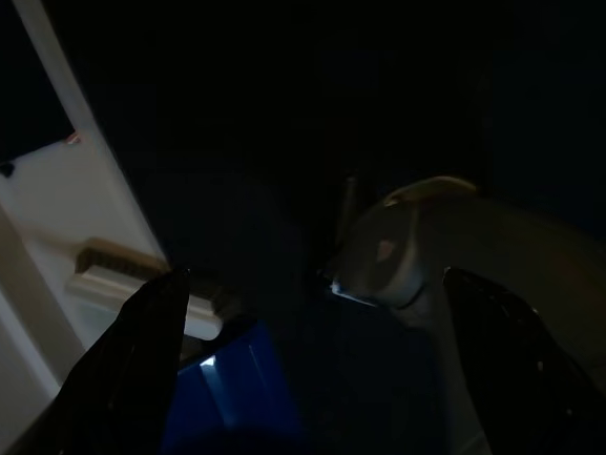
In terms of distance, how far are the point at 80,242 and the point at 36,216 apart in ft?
0.179

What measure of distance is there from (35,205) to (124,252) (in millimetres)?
111

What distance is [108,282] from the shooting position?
1.556ft

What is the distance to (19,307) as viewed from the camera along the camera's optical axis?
0.479 m

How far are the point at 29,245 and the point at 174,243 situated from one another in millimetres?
183

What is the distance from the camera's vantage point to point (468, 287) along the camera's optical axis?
0.328 ft

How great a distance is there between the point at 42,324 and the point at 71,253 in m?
0.087

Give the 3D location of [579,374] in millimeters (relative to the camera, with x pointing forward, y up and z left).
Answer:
(73, -25, -47)

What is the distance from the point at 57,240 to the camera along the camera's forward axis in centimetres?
49.5

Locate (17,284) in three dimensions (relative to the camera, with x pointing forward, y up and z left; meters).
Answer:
(0.478, -0.065, 0.326)

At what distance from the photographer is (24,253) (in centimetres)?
48.0

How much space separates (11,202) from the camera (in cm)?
47.7

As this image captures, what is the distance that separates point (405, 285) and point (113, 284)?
34.5 centimetres

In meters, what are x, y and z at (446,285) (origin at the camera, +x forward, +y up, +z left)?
(0.112, -0.015, -0.037)

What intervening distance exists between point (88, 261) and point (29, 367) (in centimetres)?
13.7

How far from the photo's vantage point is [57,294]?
49.2 centimetres

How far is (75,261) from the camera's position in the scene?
50.2 cm

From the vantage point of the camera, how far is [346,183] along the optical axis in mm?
639
